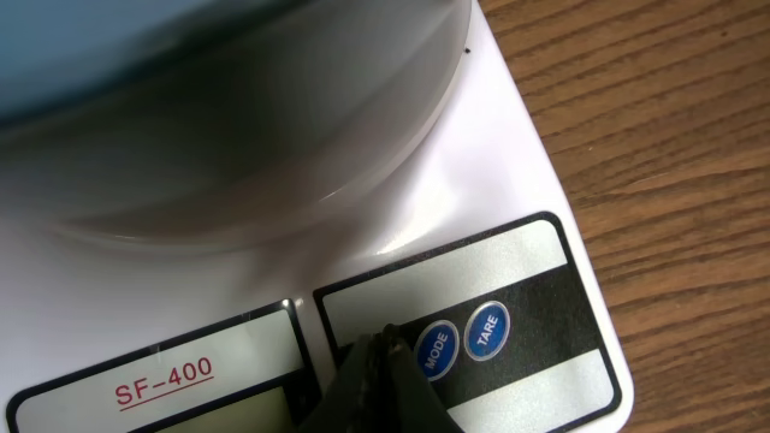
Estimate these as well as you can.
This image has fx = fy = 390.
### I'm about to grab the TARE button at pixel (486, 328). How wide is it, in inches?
0.5 in

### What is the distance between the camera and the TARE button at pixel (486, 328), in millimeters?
100 mm

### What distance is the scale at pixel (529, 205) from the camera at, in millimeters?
106 mm

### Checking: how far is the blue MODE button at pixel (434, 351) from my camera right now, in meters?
0.099 m

